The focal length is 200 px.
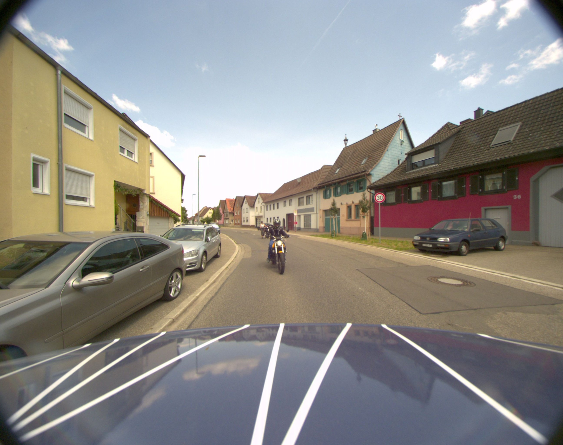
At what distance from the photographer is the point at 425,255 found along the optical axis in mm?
8600

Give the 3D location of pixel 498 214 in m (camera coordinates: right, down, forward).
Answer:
(11.60, -0.53, 10.63)

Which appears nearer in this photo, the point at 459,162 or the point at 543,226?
the point at 543,226

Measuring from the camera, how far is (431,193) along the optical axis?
13.6m

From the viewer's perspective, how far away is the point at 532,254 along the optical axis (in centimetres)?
812

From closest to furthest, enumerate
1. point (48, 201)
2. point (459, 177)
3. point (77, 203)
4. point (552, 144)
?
point (48, 201), point (77, 203), point (552, 144), point (459, 177)

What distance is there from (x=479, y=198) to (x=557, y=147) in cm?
341

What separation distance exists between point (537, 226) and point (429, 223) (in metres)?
4.68

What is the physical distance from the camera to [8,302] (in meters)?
1.84

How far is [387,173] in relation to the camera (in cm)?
1944

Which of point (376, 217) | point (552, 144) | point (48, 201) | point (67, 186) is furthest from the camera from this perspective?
point (376, 217)

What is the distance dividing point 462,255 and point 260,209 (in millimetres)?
43429

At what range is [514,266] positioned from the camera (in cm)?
625

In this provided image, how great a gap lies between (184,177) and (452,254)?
78.5 feet

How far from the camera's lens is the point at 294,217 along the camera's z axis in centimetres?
3310

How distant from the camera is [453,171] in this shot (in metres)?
11.7

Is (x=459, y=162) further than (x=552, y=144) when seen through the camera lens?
Yes

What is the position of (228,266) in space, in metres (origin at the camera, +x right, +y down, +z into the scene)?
(-2.15, 1.65, 7.86)

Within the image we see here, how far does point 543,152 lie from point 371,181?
10.5 meters

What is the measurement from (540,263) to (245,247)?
1345 cm

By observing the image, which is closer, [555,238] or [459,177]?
[555,238]

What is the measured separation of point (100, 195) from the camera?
8.56 meters

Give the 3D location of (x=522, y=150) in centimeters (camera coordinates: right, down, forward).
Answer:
(1162, -358, 959)
